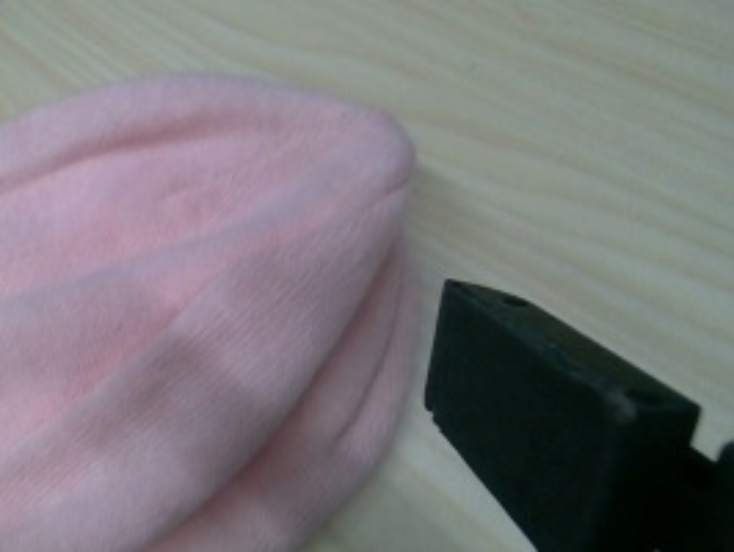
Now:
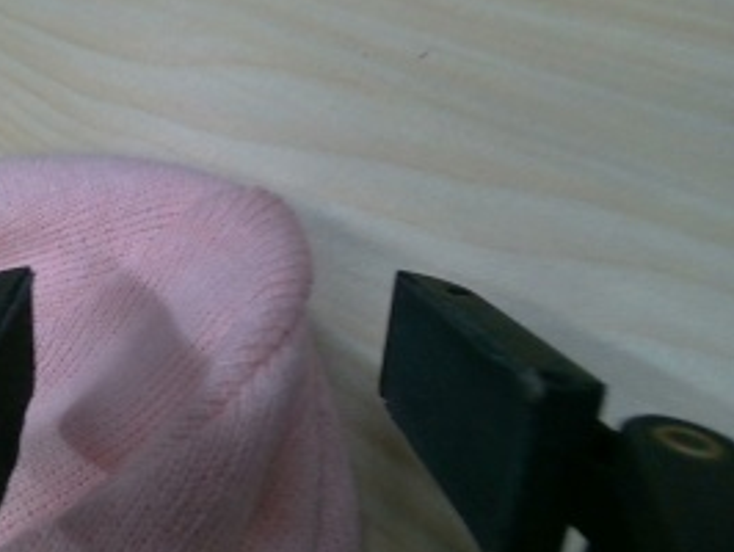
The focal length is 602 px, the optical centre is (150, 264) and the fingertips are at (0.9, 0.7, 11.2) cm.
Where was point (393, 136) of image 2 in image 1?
[448, 112]
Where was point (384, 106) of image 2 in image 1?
[444, 93]
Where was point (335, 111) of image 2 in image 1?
[409, 92]
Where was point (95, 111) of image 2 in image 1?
[231, 67]
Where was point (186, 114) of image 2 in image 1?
[301, 79]
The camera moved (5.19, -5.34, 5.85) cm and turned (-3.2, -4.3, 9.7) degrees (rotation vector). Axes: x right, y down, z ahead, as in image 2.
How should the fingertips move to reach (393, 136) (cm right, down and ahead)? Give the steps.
In image 1: (448, 112)
Lens distortion: small
With the camera's turn undone = (448, 112) rotated by (3.2, 4.3, -9.7) degrees = (477, 14)
Shift in y = 14 − 136 = -122 px
Pixels from centre = 14 − 264 = -250 px
Depth = (focal length × move down − pixels from centre × move ahead) ÷ shift = (602 × (-5.34) − (-250) × 5.85) ÷ (-122) = (-3214.68 − (-1462.5)) ÷ (-122) = -1752.18 ÷ (-122) = 14.4 cm
Right of the camera = (x − centre x) × depth ÷ focal length = (393 − 150) × 14.4 ÷ 602 = 5.8 cm
Down from the camera = (y − centre y) × depth ÷ focal length = (136 − 264) × 14.4 ÷ 602 = -3.1 cm
From the fingertips = (right, down, depth) − fingertips = (5.8, -3.1, 14.4) − (0.9, 0.7, 11.2) = (4.9, -3.8, 3.2) cm
Is that point where the fingertips would close? no
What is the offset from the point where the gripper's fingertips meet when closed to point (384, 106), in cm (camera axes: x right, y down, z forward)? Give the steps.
In image 1: (444, 93)
Lens distortion: small
With the camera's turn undone = (444, 93) rotated by (3.2, 4.3, -9.7) degrees = (470, -6)
Shift in y = -6 − 106 = -112 px
Pixels from centre = -6 − 264 = -270 px
Depth = (focal length × move down − pixels from centre × move ahead) ÷ shift = (602 × (-5.34) − (-270) × 5.85) ÷ (-112) = (-3214.68 − (-1579.5)) ÷ (-112) = -1635.18 ÷ (-112) = 14.6 cm
Right of the camera = (x − centre x) × depth ÷ focal length = (384 − 150) × 14.6 ÷ 602 = 5.7 cm
Down from the camera = (y − centre y) × depth ÷ focal length = (106 − 264) × 14.6 ÷ 602 = -3.8 cm
From the fingertips = (right, down, depth) − fingertips = (5.7, -3.8, 14.6) − (0.9, 0.7, 11.2) = (4.8, -4.5, 3.4) cm
Is that point where the fingertips would close? no
